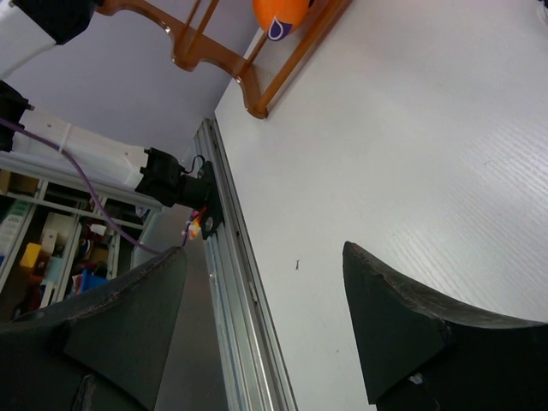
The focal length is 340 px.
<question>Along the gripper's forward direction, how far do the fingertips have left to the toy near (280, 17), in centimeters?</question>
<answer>Looks like 42.5cm.</answer>
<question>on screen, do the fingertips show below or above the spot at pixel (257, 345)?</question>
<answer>In the frame, the fingertips are above the spot at pixel (257, 345).</answer>
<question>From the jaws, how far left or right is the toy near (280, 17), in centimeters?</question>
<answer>About 1.4cm right, I think.</answer>
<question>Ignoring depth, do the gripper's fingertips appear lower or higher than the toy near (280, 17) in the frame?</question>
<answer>In the frame, the gripper's fingertips appear lower than the toy near (280, 17).</answer>
